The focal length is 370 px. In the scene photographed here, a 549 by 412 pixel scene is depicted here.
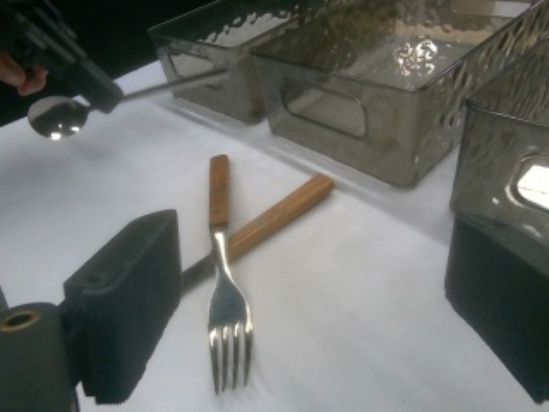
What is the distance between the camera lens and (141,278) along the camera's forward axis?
0.074 meters

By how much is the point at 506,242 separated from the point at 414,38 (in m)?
0.448

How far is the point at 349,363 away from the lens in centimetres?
18.2

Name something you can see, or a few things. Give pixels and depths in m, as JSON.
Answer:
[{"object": "wooden-handled fork", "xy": [223, 284], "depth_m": 0.227}, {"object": "metal spoon", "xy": [60, 119], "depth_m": 0.320}]

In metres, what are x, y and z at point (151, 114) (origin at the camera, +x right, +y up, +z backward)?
(-0.139, 0.104, -0.424)

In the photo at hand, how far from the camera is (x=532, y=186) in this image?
0.613 feet

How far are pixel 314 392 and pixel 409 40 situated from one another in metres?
0.426

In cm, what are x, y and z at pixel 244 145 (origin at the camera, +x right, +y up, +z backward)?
(-2.7, 5.6, -34.4)

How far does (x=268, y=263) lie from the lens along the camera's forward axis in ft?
0.777

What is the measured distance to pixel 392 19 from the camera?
436 millimetres

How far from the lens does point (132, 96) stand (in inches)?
16.02

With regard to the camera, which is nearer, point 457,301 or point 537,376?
point 537,376

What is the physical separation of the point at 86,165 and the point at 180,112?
114mm

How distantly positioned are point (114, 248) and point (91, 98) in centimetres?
28.7

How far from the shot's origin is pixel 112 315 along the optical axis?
64mm

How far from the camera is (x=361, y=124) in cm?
27.6

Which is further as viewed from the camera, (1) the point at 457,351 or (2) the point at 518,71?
(2) the point at 518,71

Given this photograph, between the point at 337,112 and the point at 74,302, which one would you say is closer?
the point at 74,302
